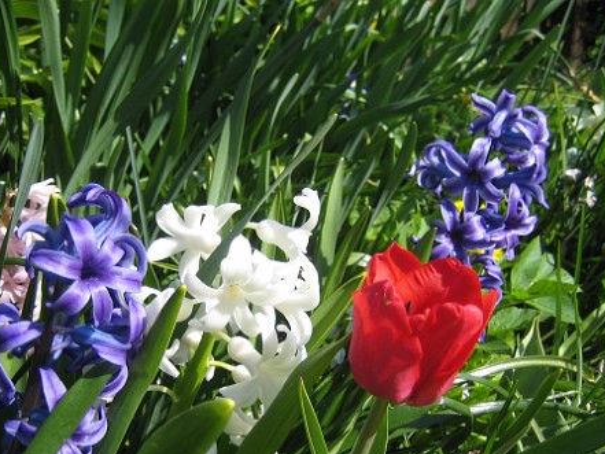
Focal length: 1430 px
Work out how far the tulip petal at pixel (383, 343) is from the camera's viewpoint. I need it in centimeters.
53.0 centimeters
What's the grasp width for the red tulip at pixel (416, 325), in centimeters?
5.7 centimeters
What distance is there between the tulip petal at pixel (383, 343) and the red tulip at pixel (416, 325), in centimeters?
1.4 centimeters
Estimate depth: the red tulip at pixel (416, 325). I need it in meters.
0.532 meters
